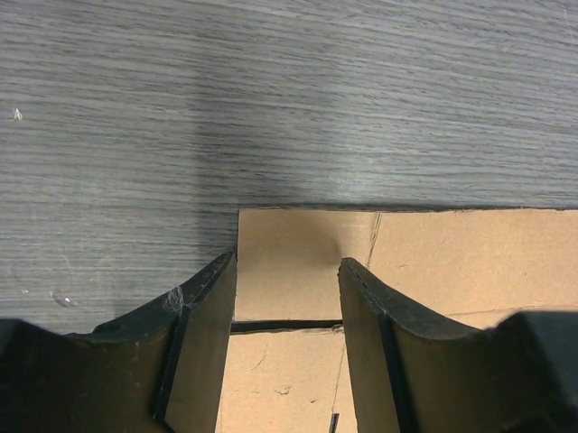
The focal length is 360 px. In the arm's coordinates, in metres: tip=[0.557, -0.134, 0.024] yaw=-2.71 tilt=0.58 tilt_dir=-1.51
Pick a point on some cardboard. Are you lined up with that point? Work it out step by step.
Cardboard: pixel (479, 266)
Spot straight below the gripper: (281, 253)
Offset right in the image ~ 0.103 m
Offset up in the image ~ -0.018 m
Image right, in the arm's axes = (cos(yaw), sin(yaw)) = (cos(-2.71), sin(-2.71)) = (-0.908, -0.418)
Image up, in the arm's axes = (-sin(yaw), cos(yaw)) = (0.418, -0.908)
Move = offset right * image right + offset up * image up = 0.103 * (-0.908, -0.418) + (-0.018) * (0.418, -0.908) = (-0.101, -0.027) m
Goal = tip + move = (0.557, -0.134) + (-0.101, -0.027) = (0.456, -0.161) m
Length of the move = sqrt((-0.101)**2 + (-0.027)**2) = 0.105 m
Lined up (within 0.02 m)? 0.105 >= 0.02, so no
